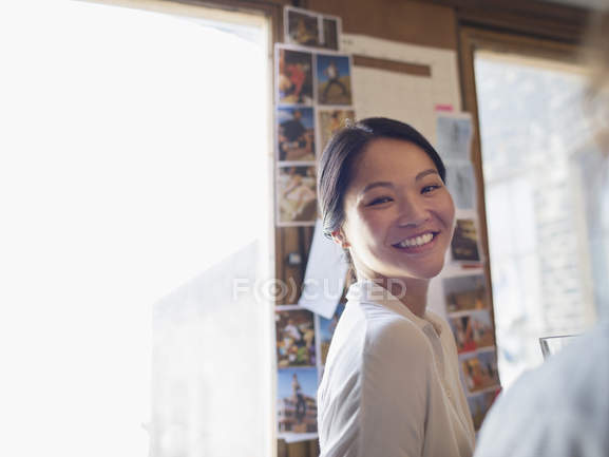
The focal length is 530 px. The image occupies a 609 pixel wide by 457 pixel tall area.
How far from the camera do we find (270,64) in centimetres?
167

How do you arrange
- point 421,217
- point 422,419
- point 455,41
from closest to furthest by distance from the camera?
point 422,419
point 421,217
point 455,41

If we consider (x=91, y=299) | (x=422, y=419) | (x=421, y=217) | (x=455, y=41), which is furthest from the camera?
(x=455, y=41)

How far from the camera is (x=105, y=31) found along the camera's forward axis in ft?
5.03

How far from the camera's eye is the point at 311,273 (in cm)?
155

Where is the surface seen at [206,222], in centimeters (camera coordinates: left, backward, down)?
(29, -157, -2)

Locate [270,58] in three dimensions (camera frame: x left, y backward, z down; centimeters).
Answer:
(11, -167, -53)

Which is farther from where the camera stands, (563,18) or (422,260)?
(563,18)

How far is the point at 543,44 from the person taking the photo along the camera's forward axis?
2144 mm

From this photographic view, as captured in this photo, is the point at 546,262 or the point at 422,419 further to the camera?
the point at 546,262

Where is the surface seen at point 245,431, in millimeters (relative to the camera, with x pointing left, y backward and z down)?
(168, -1517, 577)

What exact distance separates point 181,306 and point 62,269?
321 mm

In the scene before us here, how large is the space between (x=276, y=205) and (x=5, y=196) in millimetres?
710

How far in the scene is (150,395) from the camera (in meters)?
1.43

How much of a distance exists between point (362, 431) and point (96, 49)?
53.0 inches

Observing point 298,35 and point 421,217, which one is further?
point 298,35

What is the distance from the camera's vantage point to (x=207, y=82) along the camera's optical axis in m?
1.63

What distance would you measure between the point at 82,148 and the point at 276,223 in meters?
0.57

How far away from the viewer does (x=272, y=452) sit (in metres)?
1.49

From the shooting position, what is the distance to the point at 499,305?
218 cm

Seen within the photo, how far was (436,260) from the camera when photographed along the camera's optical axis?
2.60 ft

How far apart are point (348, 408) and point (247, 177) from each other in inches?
43.5

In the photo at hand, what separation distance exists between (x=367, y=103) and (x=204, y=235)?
68cm
